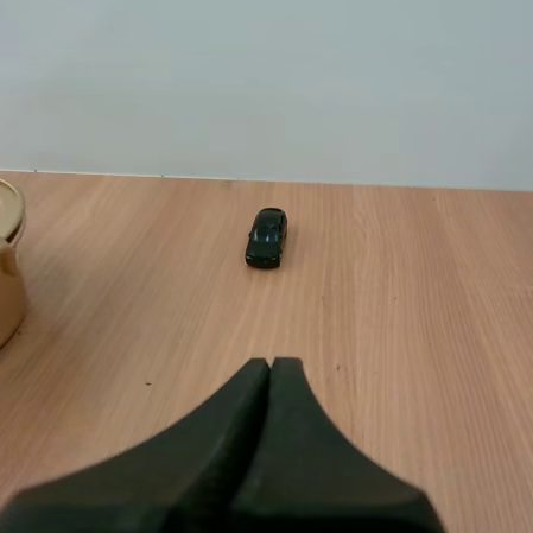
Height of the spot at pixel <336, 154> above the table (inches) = 1.3
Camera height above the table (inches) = 8.7
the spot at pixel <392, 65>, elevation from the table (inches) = 4.8
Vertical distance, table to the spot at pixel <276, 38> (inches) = 5.5
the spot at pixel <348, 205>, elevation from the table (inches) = 0.0
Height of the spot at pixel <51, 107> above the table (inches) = 2.8
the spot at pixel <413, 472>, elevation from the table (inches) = 0.0
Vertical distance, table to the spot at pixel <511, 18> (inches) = 6.5
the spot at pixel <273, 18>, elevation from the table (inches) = 6.2
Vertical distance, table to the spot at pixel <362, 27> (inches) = 6.0
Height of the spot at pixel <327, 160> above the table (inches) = 1.0
